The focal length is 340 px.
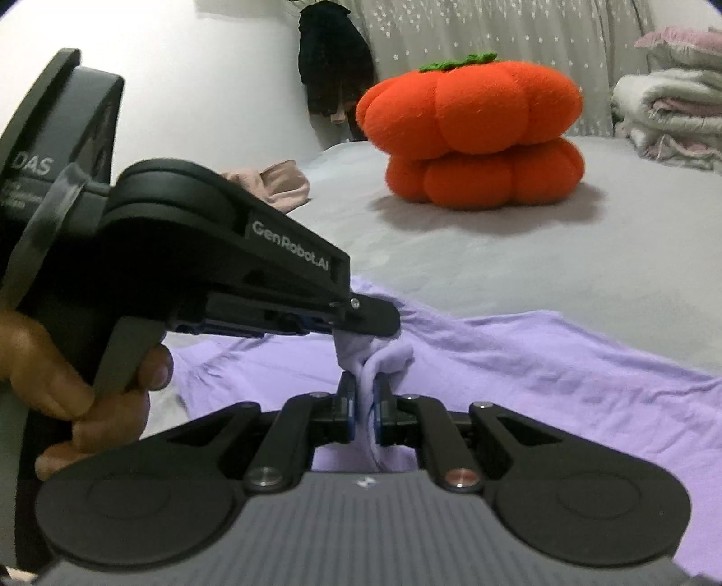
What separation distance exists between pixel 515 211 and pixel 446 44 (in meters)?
2.232

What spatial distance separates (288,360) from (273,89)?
7.901 ft

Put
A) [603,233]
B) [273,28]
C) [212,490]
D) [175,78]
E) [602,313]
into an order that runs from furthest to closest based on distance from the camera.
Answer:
[273,28], [175,78], [603,233], [602,313], [212,490]

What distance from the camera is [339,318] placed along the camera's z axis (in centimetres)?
12.7

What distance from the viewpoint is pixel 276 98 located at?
2.027 m

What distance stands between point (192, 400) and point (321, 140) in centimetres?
266.3

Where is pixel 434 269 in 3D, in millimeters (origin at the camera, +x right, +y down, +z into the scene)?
(73, -31, 345)

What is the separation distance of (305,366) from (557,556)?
0.205 metres

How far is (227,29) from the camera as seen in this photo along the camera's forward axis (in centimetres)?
151.8

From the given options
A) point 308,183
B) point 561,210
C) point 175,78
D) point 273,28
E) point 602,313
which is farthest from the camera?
point 273,28

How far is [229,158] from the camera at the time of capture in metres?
1.787

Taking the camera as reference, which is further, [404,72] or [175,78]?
[404,72]

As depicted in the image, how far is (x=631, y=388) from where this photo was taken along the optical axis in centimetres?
15.3

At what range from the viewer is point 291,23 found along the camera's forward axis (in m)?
1.978

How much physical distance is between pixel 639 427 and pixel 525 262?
8.68 inches

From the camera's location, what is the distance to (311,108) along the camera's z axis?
7.545 feet

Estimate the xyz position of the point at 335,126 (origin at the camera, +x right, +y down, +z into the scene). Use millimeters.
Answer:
(-243, -1424, 2523)

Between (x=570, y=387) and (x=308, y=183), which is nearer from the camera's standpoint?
(x=570, y=387)

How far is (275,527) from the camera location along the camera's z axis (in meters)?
0.043

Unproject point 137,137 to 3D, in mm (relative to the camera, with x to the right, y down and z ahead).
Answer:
(-1119, -796, 1240)

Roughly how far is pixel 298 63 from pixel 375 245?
250.6cm

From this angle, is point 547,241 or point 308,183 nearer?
point 547,241

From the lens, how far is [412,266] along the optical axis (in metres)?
0.360
